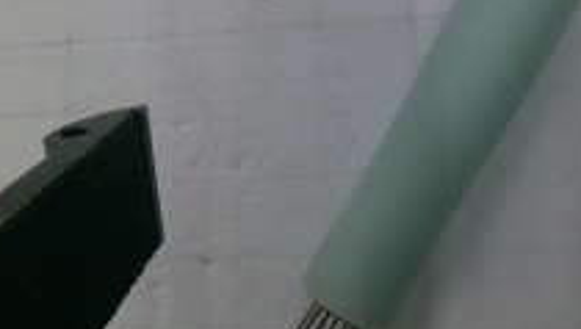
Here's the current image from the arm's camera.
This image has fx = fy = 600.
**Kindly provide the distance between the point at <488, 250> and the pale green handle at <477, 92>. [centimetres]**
4.2 cm

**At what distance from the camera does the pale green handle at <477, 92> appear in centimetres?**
12.3 cm

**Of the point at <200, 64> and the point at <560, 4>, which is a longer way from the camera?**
the point at <200, 64>

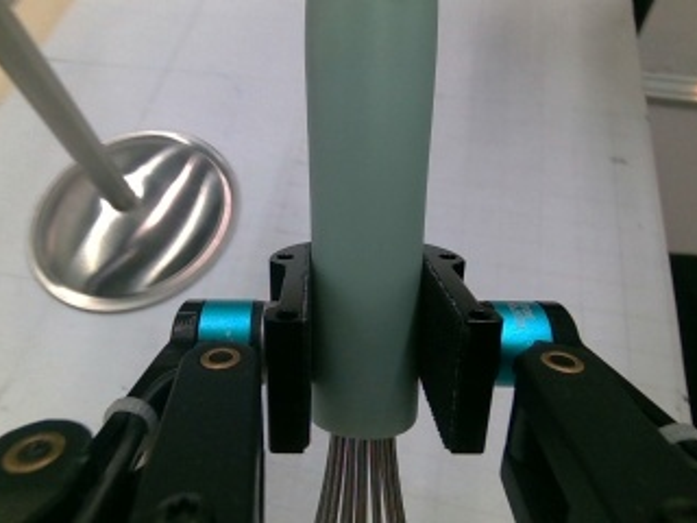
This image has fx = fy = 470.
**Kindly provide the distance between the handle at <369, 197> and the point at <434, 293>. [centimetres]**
2.1 cm

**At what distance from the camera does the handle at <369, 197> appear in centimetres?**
8.2 cm

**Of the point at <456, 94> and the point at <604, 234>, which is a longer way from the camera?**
the point at <456, 94>

